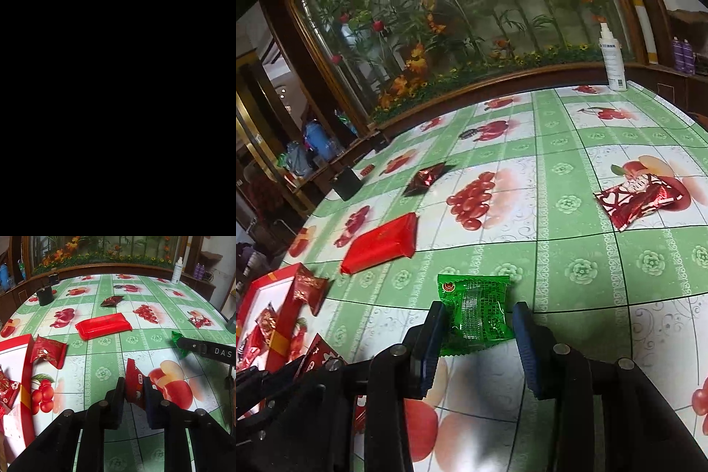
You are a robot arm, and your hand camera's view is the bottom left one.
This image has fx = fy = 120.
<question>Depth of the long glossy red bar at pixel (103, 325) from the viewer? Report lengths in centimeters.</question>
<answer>22.1</answer>
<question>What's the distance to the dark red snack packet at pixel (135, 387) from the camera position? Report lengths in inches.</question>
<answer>4.2</answer>
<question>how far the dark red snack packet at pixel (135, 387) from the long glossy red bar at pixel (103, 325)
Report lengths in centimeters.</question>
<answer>15.3</answer>
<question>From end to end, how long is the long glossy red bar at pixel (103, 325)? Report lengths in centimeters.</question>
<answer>10.1</answer>
